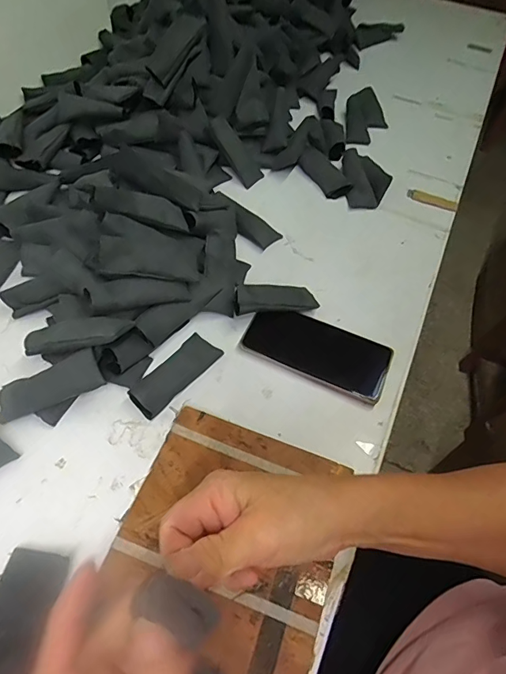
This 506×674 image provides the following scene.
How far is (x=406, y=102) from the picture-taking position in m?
0.80

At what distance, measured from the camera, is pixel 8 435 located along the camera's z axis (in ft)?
1.34

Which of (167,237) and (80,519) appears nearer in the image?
(80,519)

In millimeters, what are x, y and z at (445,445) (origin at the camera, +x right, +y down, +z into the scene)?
(560, 315, 1264)

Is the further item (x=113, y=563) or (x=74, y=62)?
(x=74, y=62)

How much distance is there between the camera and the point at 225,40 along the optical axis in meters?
0.65

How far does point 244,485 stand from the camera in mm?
245

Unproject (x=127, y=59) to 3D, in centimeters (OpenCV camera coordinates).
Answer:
(-20.4, -45.3, 71.0)

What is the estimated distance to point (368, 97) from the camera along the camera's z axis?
2.687 ft

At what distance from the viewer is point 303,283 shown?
553 mm

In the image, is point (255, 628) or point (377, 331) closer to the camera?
point (255, 628)

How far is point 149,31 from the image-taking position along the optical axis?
633 millimetres

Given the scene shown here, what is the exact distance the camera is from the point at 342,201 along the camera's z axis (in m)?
0.66

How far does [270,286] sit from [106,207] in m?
0.20

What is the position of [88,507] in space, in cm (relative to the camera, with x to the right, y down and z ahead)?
(-14.6, 15.2, 38.7)

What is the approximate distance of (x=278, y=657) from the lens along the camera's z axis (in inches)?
12.97

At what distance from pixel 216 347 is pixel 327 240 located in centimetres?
22.3

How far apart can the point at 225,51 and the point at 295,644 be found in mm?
747

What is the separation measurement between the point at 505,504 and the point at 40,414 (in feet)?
1.29

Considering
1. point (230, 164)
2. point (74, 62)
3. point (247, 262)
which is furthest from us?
point (74, 62)

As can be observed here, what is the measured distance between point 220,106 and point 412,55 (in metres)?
0.57

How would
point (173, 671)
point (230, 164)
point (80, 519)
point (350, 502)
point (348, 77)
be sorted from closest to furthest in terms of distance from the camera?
point (173, 671) → point (350, 502) → point (80, 519) → point (230, 164) → point (348, 77)

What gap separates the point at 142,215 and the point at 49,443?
251 millimetres
